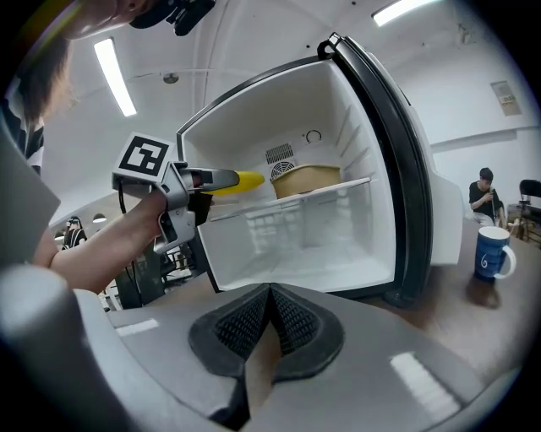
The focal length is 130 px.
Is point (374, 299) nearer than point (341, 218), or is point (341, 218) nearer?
point (374, 299)

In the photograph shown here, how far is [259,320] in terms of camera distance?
3.23 inches

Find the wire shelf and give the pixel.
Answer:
(296, 197)

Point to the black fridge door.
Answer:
(398, 152)

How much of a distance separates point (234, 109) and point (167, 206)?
26.1 centimetres

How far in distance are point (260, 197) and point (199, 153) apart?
23.7 cm

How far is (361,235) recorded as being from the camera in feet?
0.95

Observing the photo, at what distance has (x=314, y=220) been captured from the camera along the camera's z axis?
0.40 m

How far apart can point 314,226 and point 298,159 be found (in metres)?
0.22

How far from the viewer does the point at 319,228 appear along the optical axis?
1.301ft

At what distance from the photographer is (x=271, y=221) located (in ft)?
1.47

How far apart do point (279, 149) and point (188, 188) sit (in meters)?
0.33

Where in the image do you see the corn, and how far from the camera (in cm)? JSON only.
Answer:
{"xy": [248, 180], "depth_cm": 25.5}

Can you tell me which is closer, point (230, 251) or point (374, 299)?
point (374, 299)

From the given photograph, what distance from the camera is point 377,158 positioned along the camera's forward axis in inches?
5.81

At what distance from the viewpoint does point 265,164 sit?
16.59 inches

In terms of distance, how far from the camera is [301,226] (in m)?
0.42

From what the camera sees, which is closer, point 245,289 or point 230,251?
point 245,289

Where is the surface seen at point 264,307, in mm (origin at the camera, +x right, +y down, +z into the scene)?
(-5, 72, 89)

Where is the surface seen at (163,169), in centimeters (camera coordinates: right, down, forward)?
(-13.1, -5.9, 12.4)
